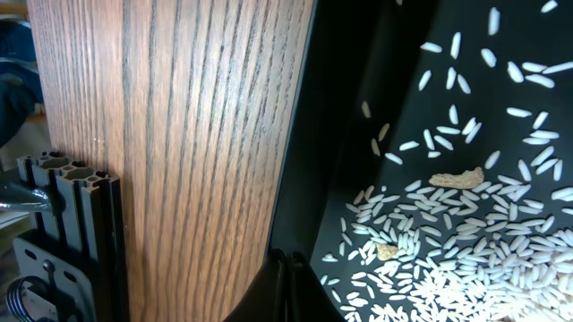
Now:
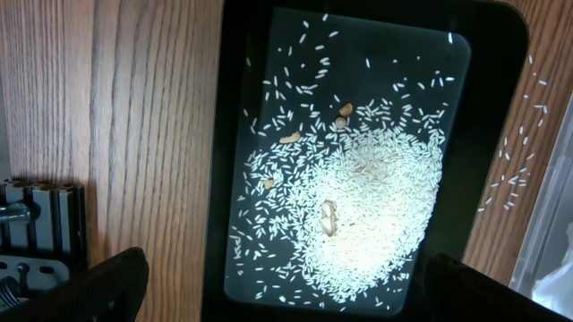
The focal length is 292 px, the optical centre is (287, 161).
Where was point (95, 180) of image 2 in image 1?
[131, 173]
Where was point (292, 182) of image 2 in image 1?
[435, 262]
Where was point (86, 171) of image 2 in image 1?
[121, 159]
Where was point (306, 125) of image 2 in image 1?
[508, 160]
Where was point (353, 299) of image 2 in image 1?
out of view
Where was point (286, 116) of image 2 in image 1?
[459, 132]
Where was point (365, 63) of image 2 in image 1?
out of view
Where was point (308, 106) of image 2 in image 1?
[528, 117]
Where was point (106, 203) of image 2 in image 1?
[143, 206]
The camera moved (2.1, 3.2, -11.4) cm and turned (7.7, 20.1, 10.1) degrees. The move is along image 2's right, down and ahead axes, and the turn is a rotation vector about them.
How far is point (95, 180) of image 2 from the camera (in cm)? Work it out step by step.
Match in image 1: (131, 173)
Lens distortion: small
Corrected for the turn = (131, 173) rotated by (-7.7, -20.1, -10.1) degrees = (-35, 272)
Shift in x = -35 - 95 = -130 px
Pixels from centre = -35 - 287 = -322 px
Depth = (focal length · move right - pixels from centre · move ahead) / shift = (292 · 2.1 - (-322) · (-11.4)) / (-130) = (613.2 - 3670.8) / (-130) = -3057.6 / (-130) = 23.5 cm
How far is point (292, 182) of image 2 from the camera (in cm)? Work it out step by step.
Match in image 1: (435, 262)
Lens distortion: small
Corrected for the turn = (435, 262) rotated by (-7.7, -20.1, -10.1) degrees = (343, 276)
Shift in y = 276 - 182 = 94 px
Pixels from centre = 276 - 161 = 115 px
Depth = (focal length · move down - pixels from centre · move ahead) / shift = (292 · 3.2 - 115 · (-11.4)) / 94 = (934.4 - (-1311)) / 94 = 2245.4 / 94 = 23.9 cm
